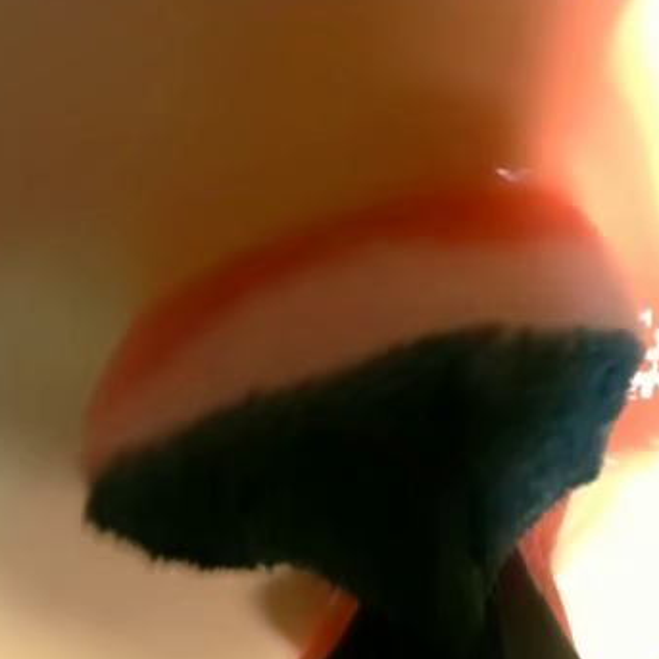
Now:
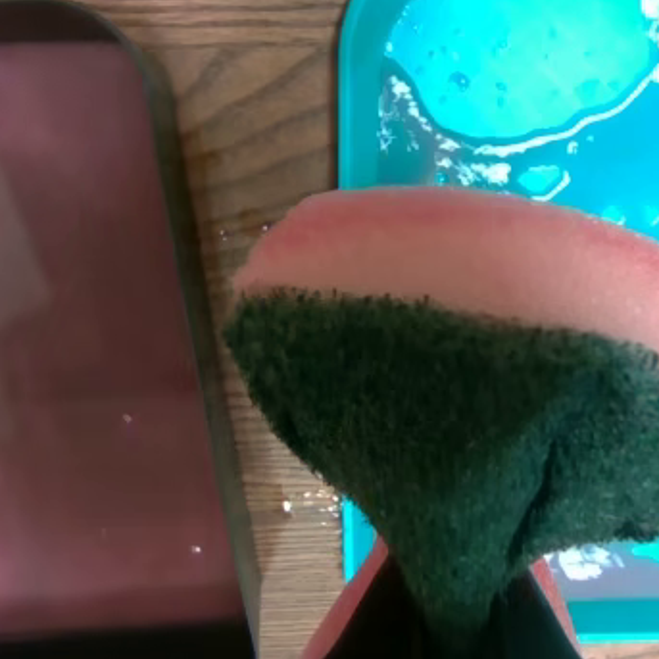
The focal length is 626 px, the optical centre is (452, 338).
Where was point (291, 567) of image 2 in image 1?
out of view
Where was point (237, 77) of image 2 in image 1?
out of view
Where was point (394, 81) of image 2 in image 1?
out of view
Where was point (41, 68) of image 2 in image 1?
out of view
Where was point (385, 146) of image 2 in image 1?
out of view
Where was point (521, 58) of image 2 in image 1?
out of view
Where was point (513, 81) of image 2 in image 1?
out of view
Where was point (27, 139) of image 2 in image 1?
out of view
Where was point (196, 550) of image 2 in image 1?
out of view
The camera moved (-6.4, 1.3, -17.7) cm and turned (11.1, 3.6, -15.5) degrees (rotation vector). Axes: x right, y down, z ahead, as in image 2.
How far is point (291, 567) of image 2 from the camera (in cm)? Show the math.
Same point in image 1: out of view, so can't triangulate
Estimated depth ≈ 29.7 cm
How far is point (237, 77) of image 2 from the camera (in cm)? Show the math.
Same point in image 1: out of view, so can't triangulate
Estimated depth ≈ 22.1 cm
